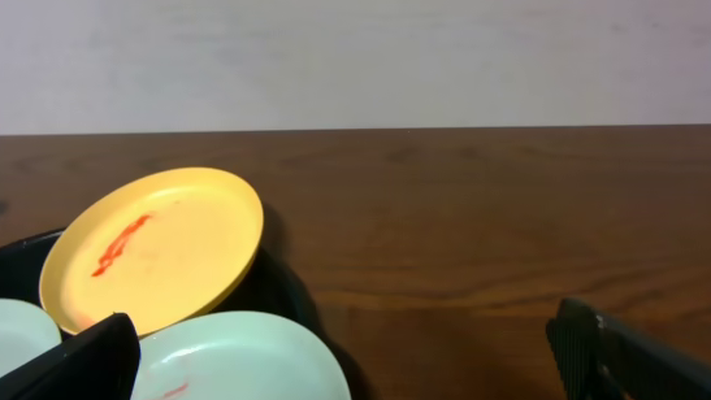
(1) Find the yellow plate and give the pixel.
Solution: x=155, y=247
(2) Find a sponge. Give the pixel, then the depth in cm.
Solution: not in view
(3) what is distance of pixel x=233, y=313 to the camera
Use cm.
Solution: 27.1 cm
